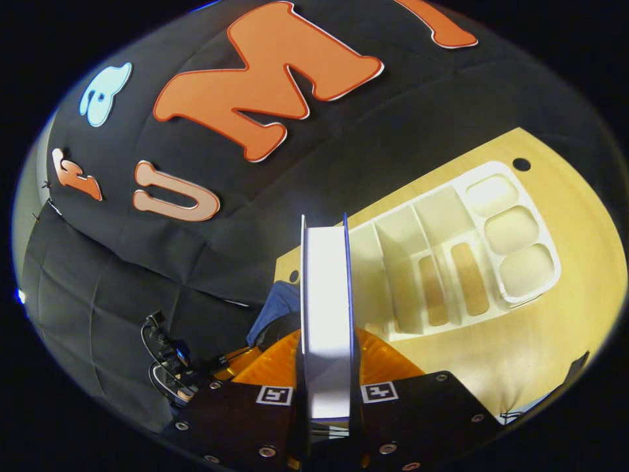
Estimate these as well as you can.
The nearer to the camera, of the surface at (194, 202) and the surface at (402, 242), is the surface at (402, 242).
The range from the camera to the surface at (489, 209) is 23 centimeters.
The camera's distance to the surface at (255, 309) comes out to 99 centimeters.
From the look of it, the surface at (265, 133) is 37 centimeters from the camera.
